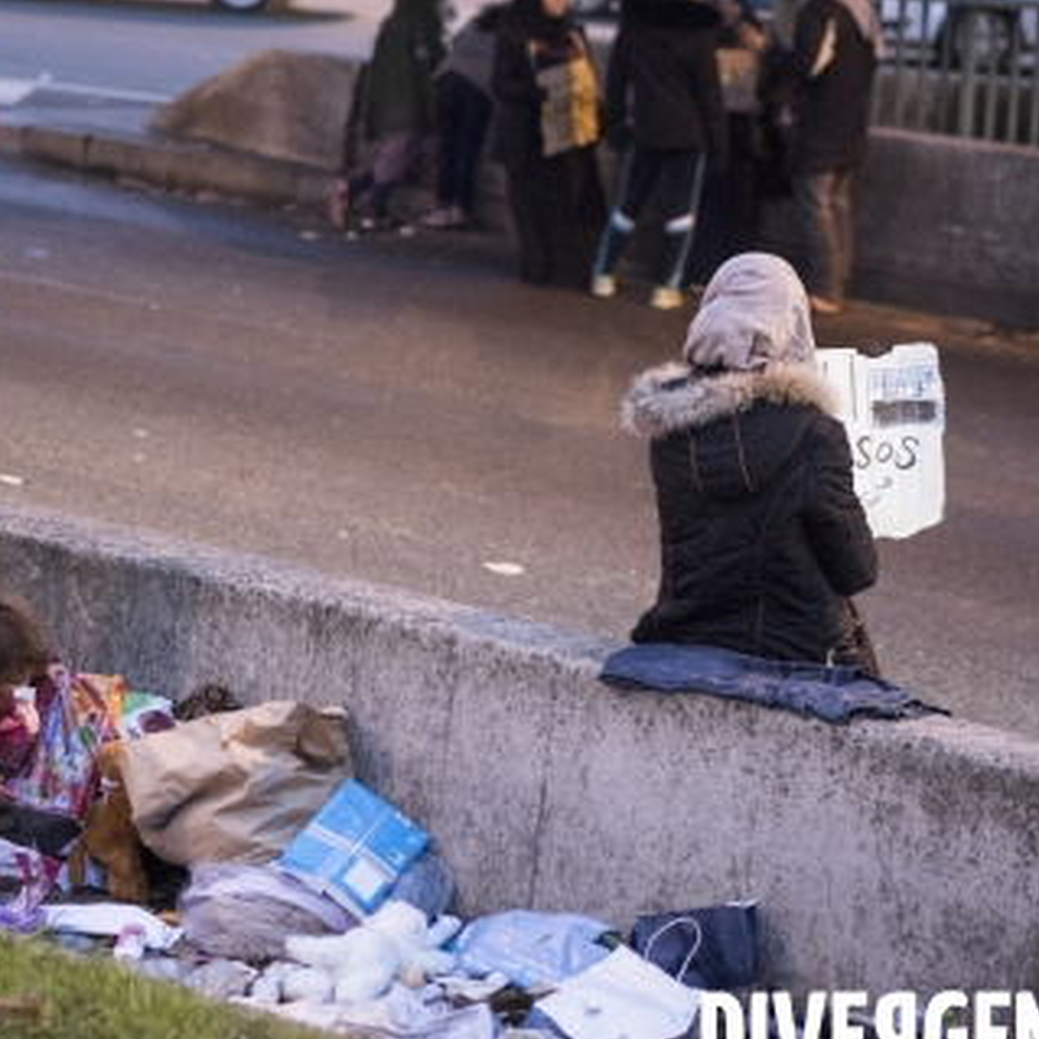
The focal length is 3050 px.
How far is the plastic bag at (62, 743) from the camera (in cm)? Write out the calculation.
Opposite edges: (85, 672), (53, 812)
Actual size ≈ 32.4 cm
Size in pixels = √((85 − 53)² + (812 − 672)²) = 144 px
Depth = focal length × actual size ÷ size in pixels = 3050 × 32.4 ÷ 144 = 686.2 cm
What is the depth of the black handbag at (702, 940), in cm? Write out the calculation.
Opposite edges: (630, 945), (760, 945)
Actual size ≈ 25.1 cm
Size in pixels = 760 − 630 = 130 px
Depth = focal length × actual size ÷ size in pixels = 3050 × 25.1 ÷ 130 = 588.9 cm
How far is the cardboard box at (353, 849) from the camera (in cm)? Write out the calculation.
Opposite edges: (389, 804), (319, 891)
Actual size ≈ 23.3 cm
Size in pixels = √((389 − 319)² + (891 − 804)²) = 112 px
Depth = focal length × actual size ÷ size in pixels = 3050 × 23.3 ÷ 112 = 634.5 cm
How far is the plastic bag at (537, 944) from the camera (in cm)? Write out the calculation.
Opposite edges: (456, 940), (612, 951)
Actual size ≈ 31.1 cm
Size in pixels = √((612 − 456)² + (951 − 940)²) = 156 px
Depth = focal length × actual size ÷ size in pixels = 3050 × 31.1 ÷ 156 = 608.0 cm
